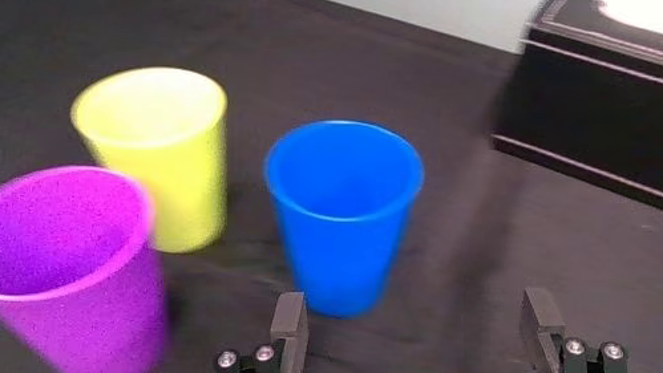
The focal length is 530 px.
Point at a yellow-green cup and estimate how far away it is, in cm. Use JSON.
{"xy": [157, 155], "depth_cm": 22.7}
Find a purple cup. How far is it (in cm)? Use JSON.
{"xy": [64, 271], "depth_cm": 23.0}
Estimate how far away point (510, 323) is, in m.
0.269
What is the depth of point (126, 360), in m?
0.214
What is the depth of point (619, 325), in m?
0.273
